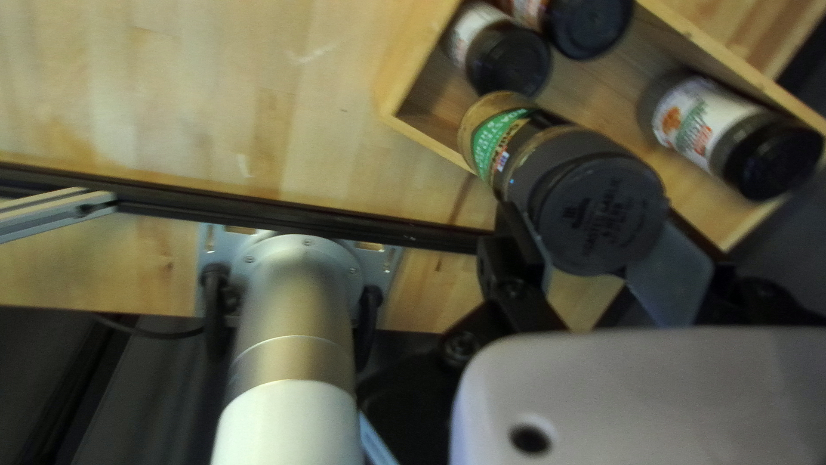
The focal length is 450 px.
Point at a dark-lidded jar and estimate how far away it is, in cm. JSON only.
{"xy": [741, 139], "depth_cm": 29.8}
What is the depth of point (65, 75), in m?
0.319
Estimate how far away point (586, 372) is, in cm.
8.2
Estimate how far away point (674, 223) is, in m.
0.143
